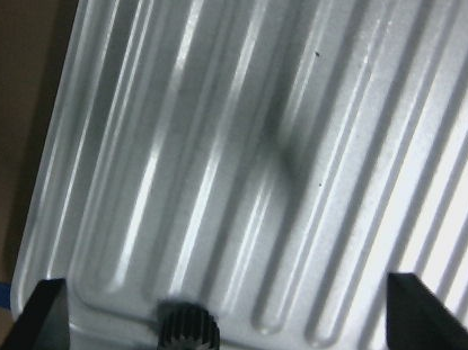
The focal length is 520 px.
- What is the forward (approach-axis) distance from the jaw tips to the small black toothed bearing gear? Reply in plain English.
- Something like 14 millimeters.
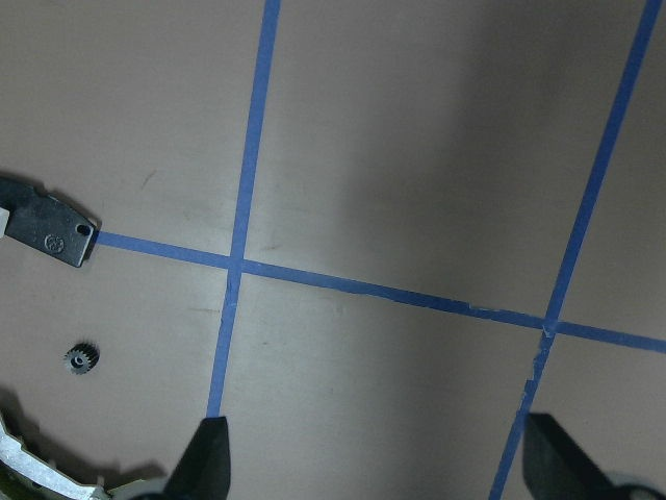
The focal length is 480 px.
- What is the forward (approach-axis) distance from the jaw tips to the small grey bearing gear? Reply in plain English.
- Something like 204 millimeters.
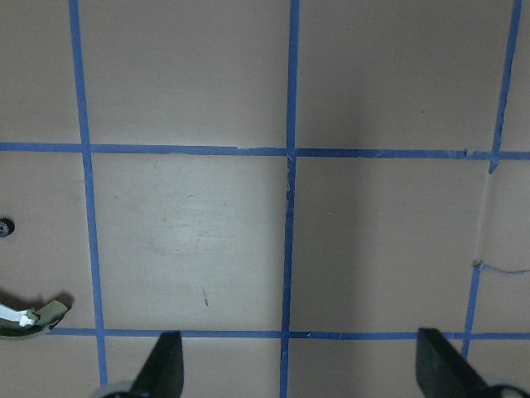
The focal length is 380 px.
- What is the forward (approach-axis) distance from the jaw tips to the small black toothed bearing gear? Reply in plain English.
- Something like 302 millimeters.
